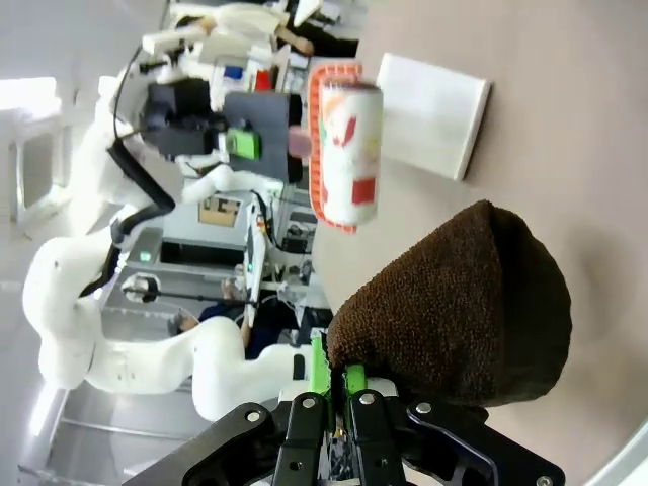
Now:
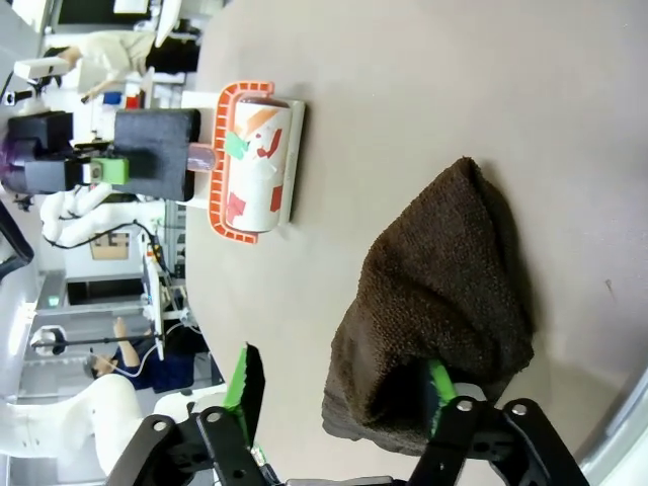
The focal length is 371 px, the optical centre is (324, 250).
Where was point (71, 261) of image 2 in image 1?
[171, 221]
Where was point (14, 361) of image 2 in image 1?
[98, 304]
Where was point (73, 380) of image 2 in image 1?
[150, 335]
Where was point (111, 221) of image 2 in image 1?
[230, 186]
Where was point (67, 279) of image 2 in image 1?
[163, 238]
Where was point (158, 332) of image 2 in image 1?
[253, 299]
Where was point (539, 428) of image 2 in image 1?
on the gripper
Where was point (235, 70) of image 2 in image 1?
[408, 52]
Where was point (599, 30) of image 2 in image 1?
out of view
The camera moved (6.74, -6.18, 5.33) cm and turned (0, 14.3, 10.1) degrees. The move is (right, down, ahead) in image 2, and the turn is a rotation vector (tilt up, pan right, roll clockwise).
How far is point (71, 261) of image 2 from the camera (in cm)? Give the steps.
In image 1: (171, 221)
Lens distortion: too large to triangulate
Estimated depth ~ 464.4 cm
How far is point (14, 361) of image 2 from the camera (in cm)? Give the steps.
In image 1: (98, 304)
Lens distortion: too large to triangulate
Estimated depth ~ 298.1 cm
